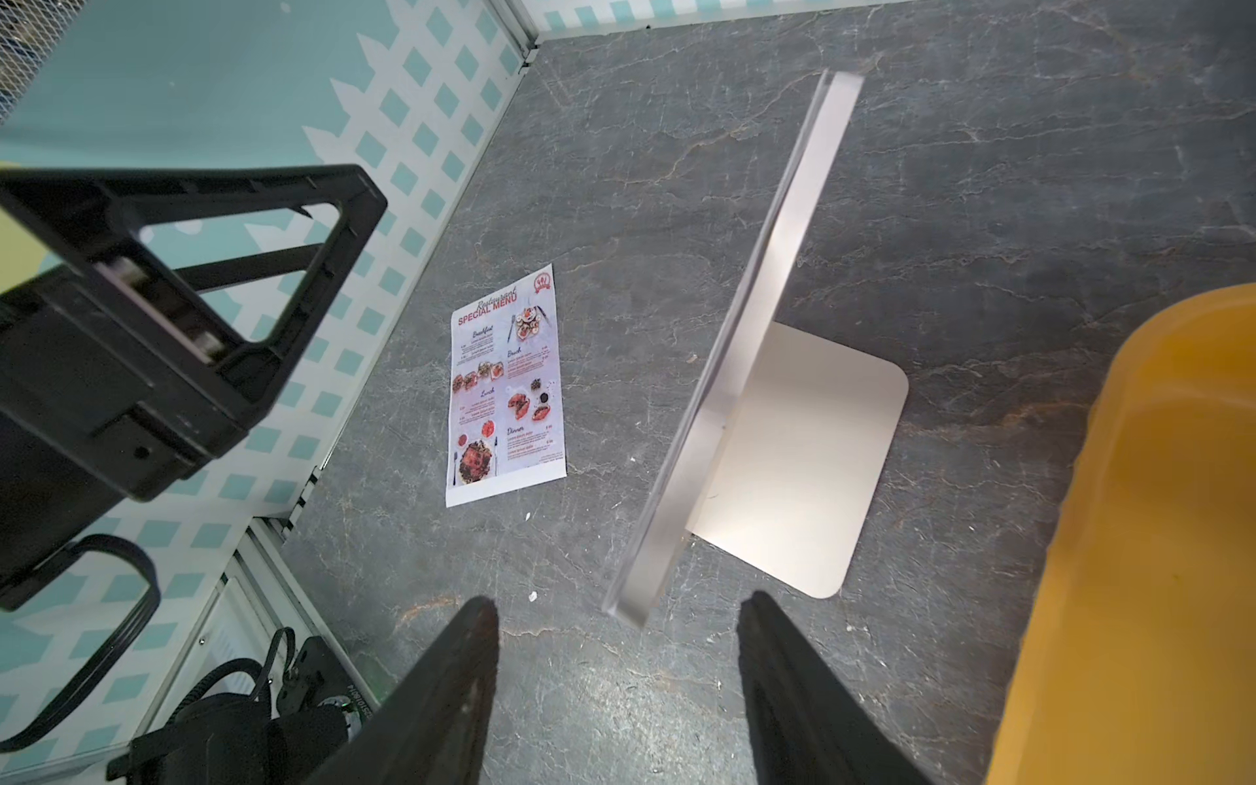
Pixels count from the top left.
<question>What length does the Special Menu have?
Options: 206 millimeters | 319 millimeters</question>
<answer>206 millimeters</answer>
